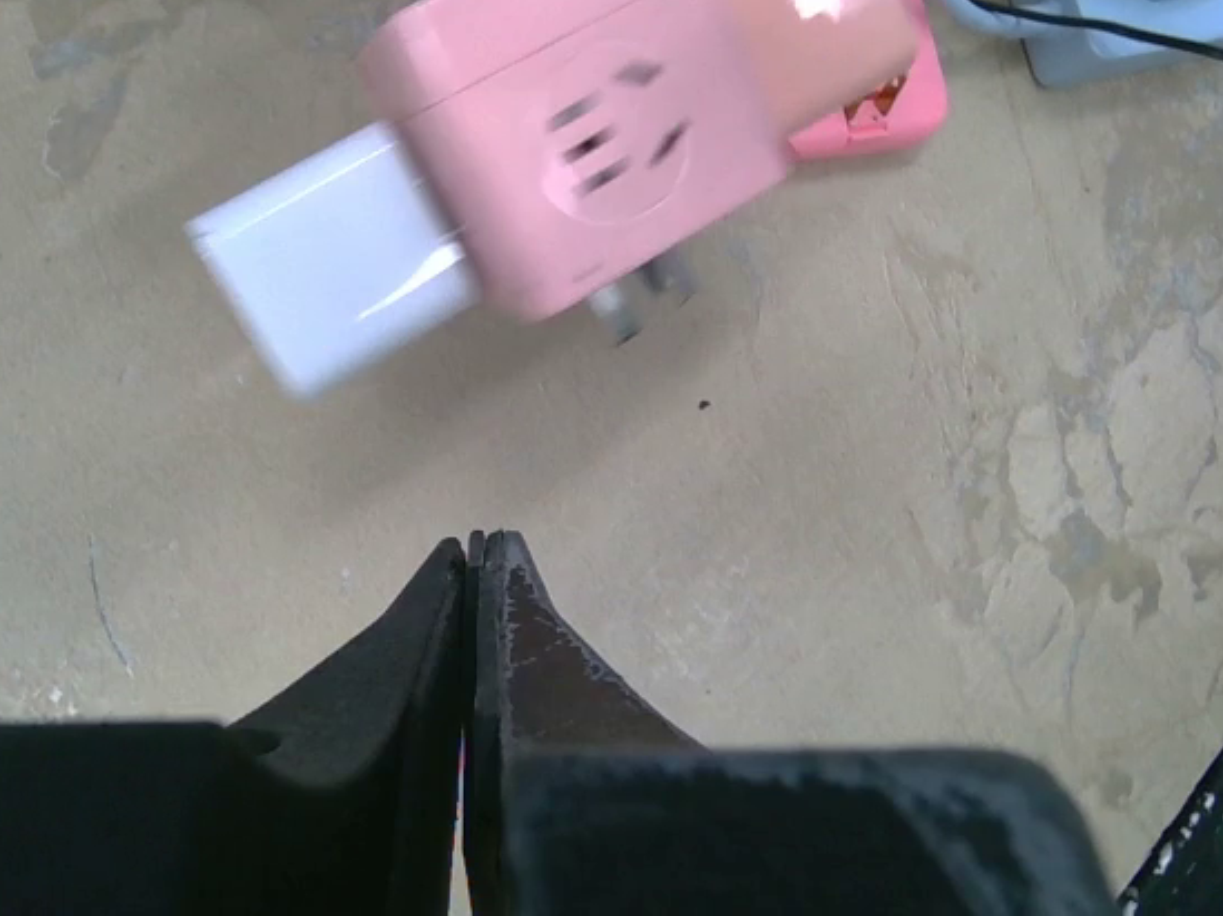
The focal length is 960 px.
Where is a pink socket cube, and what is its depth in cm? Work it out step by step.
Pixel: (562, 81)
Endpoints: (430, 186), (739, 31)
Span in pixels = sqrt((739 - 430)^2 + (186 - 31)^2) = 346 px
Real span: about 5.7 cm
Depth = focal length * real span / span in pixels = 960 * 5.7 / 346 = 15.8 cm
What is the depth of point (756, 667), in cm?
27.6
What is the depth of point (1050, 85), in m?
0.331
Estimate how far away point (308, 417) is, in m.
0.252
